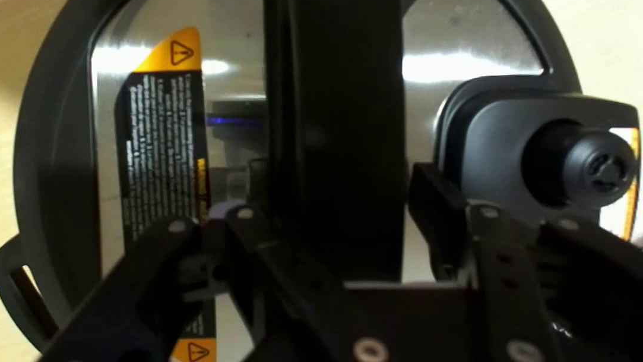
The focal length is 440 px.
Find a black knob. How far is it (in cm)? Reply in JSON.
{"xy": [578, 160], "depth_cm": 14.9}
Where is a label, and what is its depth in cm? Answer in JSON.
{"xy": [161, 137], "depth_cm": 16.6}
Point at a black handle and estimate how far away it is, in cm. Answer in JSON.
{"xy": [18, 294], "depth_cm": 23.7}
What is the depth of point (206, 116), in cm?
16.5
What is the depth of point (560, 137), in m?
0.157
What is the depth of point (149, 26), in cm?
16.4
